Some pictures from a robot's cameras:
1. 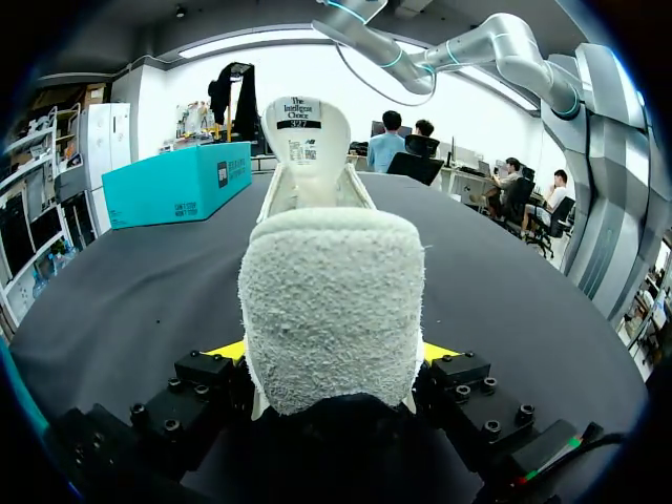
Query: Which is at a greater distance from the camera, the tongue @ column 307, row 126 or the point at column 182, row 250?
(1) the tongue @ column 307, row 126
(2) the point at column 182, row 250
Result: 2
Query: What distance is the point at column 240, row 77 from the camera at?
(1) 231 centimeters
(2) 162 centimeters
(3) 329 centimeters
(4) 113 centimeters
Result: 2
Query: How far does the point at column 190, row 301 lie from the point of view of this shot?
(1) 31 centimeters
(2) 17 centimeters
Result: 2
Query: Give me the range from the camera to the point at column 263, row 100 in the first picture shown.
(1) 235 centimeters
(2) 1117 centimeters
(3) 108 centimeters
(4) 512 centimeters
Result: 1
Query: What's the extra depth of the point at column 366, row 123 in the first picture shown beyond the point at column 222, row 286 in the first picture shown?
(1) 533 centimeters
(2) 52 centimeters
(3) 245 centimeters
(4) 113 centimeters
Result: 3
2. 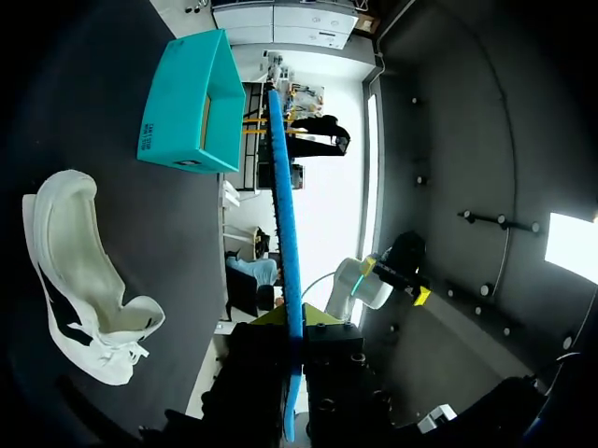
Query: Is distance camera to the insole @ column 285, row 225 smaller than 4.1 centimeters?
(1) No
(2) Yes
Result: 1
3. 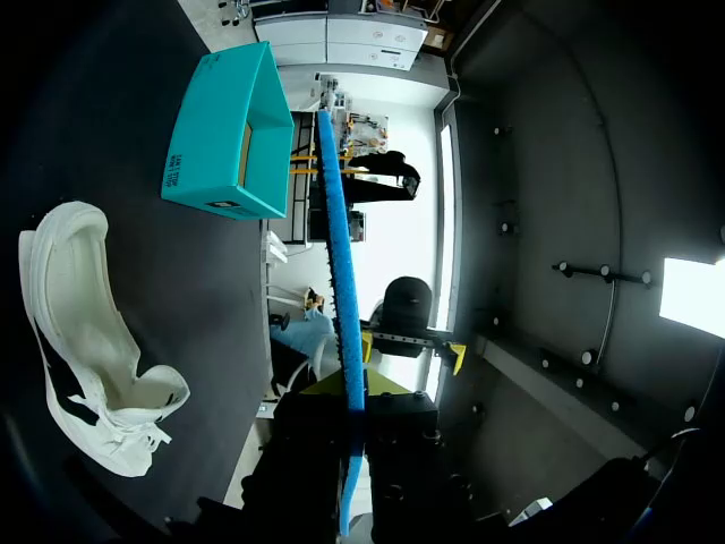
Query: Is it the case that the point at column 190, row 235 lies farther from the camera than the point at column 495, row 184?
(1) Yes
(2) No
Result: 2
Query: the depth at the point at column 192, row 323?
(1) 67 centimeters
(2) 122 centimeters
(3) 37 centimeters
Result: 3
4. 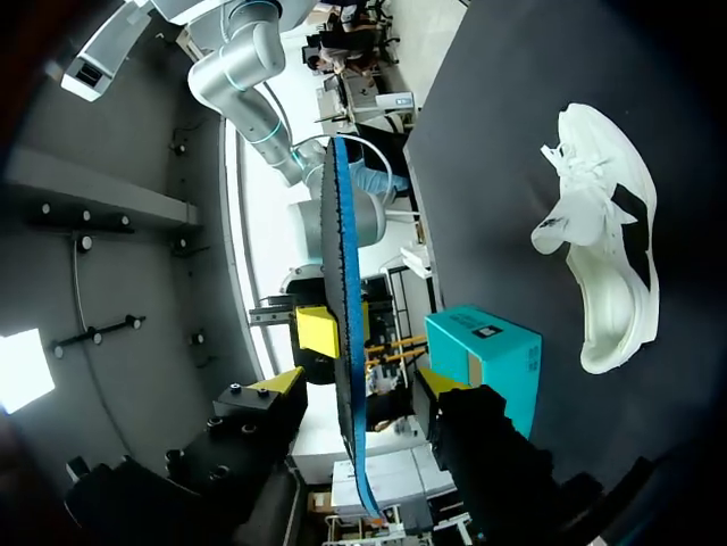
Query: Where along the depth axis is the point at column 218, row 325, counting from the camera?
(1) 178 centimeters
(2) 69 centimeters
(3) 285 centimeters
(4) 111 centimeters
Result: 3
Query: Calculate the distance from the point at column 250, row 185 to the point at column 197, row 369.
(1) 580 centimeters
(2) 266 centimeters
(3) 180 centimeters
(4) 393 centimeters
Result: 2
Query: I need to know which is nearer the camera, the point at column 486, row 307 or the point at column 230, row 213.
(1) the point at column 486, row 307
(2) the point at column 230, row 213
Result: 1
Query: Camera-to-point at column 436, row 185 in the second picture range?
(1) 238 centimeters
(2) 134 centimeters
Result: 1
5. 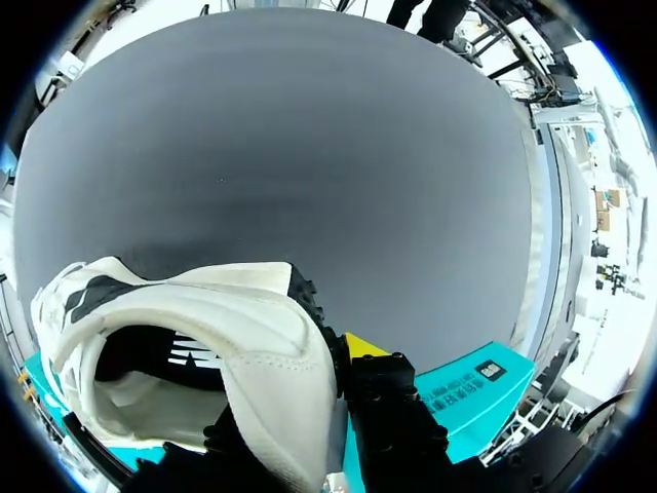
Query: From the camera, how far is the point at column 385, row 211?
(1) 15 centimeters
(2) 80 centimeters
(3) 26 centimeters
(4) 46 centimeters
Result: 3
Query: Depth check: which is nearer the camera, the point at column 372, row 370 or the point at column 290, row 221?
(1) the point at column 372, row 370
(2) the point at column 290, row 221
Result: 1
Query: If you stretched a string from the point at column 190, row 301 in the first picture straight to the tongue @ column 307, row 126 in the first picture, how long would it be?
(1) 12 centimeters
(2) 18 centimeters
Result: 2
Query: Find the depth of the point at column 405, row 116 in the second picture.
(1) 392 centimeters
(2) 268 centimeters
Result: 2
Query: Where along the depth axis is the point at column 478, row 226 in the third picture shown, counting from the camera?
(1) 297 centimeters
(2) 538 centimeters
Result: 1
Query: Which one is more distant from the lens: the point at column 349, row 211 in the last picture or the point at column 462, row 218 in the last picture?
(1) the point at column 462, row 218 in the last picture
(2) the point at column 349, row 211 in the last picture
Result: 1
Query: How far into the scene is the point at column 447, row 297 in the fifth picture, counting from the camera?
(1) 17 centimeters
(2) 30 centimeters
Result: 2
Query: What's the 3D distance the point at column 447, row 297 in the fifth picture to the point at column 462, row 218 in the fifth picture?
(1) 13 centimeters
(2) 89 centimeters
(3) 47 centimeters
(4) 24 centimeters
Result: 1
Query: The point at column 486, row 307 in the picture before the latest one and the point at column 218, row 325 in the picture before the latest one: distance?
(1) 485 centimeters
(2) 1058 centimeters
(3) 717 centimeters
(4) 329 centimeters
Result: 4
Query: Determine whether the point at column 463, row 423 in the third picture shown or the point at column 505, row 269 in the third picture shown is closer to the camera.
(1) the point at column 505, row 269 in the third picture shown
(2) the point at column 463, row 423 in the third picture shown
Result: 1
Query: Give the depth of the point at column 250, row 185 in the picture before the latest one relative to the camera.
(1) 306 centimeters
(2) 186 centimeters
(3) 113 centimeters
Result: 1
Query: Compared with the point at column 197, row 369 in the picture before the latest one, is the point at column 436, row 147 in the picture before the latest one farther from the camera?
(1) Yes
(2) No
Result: 2
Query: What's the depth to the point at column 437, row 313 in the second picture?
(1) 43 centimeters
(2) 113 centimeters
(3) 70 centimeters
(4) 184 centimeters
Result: 4
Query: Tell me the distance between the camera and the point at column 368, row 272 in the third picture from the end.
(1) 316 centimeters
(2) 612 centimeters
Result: 1
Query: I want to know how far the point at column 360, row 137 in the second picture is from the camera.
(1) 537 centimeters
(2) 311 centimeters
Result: 2
